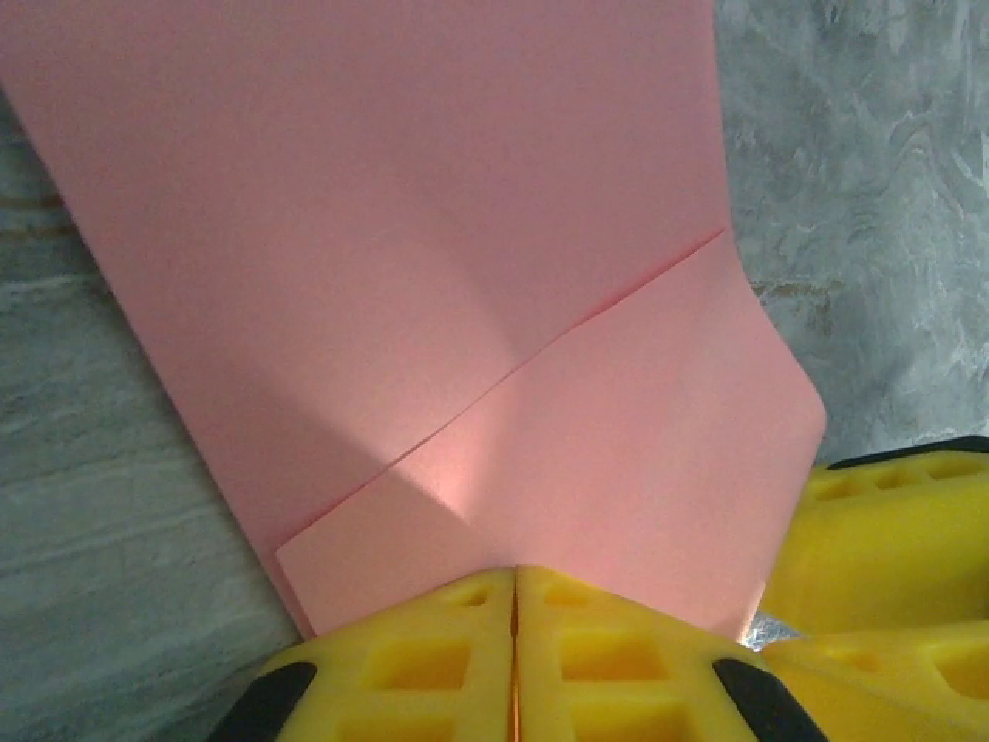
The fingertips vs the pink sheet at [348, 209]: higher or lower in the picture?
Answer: lower
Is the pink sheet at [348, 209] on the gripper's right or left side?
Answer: left
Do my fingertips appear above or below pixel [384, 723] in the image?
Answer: above
